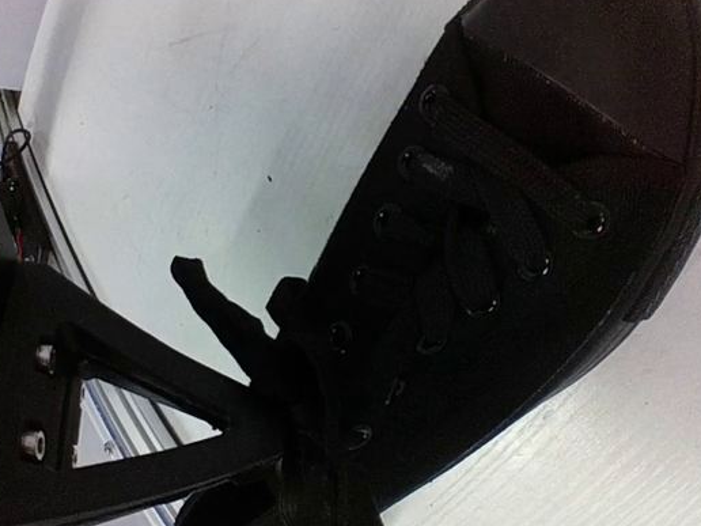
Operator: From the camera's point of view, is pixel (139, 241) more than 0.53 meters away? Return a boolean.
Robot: False
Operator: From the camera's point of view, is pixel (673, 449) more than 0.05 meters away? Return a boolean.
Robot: True
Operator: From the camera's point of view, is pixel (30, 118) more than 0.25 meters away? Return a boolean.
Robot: True
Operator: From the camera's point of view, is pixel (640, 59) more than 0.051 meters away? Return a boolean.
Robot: True
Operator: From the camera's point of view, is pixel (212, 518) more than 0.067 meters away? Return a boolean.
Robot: True
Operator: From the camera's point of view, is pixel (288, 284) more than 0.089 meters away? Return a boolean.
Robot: True
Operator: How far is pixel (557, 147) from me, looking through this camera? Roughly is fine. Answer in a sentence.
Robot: The scene depth at pixel (557, 147) is 0.09 meters.
